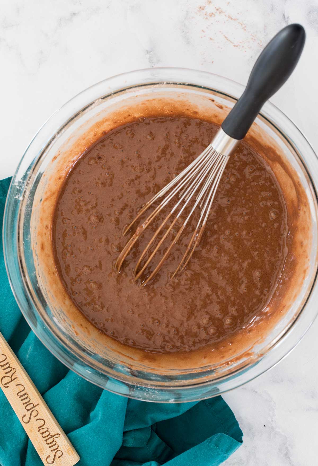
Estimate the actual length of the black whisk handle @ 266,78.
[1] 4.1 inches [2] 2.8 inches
[1] 4.1 inches
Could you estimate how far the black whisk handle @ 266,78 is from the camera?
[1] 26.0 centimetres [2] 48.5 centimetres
[2] 48.5 centimetres
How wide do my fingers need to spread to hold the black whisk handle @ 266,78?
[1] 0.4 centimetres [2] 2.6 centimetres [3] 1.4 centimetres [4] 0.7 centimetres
[2] 2.6 centimetres
